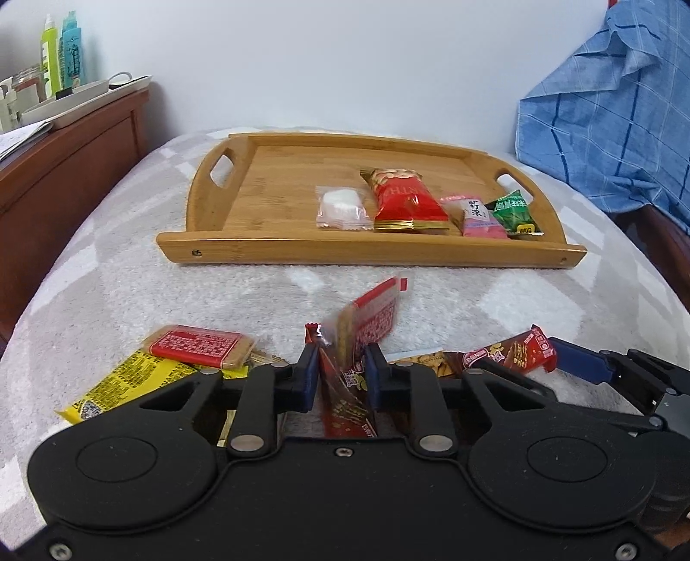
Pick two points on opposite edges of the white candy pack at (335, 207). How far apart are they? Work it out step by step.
Physical size ~ 3.8 cm
Edges: (318, 207), (365, 209)
Size in the image = sqrt((365 - 318)**2 + (209 - 207)**2) = 47 px
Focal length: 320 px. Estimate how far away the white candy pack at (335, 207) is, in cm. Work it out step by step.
Distance = focal length * physical size / size in the image = 320 * 3.8 / 47 = 25.9 cm
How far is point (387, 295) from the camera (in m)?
0.174
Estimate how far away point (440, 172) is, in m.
0.387
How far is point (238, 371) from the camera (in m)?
0.160
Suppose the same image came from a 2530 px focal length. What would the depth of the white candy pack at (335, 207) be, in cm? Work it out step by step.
Distance = focal length * physical size / size in the image = 2530 * 3.8 / 47 = 204.6 cm
